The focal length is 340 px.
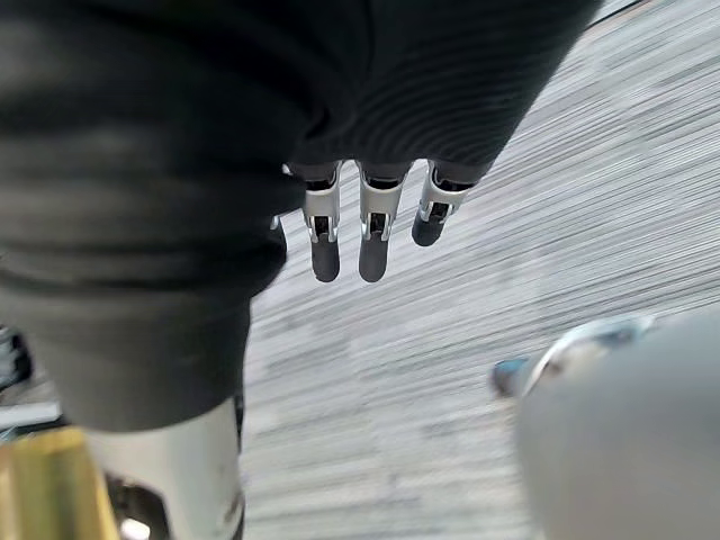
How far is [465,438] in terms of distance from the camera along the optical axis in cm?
51.8

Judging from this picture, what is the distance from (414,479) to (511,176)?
1.663 feet

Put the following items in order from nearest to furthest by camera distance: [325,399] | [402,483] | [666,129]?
[666,129]
[402,483]
[325,399]

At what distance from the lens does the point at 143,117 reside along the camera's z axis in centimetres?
3.6

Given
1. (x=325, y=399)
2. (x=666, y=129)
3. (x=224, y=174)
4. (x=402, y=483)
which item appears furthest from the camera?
(x=325, y=399)

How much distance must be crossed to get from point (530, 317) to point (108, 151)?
1.777ft

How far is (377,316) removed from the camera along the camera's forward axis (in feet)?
1.988

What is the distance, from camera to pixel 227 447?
0.063m

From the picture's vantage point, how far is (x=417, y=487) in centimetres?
54.5

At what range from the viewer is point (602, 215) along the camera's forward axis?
0.466m

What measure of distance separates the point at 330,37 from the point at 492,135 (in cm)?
4.6

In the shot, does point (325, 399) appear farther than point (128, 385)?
Yes

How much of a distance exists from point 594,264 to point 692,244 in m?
0.108

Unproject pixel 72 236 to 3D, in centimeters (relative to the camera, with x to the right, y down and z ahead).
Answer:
(-3.3, -0.6, 4.0)

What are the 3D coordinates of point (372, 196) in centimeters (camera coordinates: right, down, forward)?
(0.8, -3.2, 12.2)

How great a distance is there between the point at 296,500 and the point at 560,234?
0.656 m

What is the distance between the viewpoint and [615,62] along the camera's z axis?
47.9cm

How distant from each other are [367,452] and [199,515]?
1.945ft

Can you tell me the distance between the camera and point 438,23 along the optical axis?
43mm

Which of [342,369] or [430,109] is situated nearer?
[430,109]

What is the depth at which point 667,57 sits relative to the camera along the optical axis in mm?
451

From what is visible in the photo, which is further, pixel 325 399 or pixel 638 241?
pixel 325 399

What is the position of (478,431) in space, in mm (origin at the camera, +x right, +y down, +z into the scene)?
(193, 222, 510)
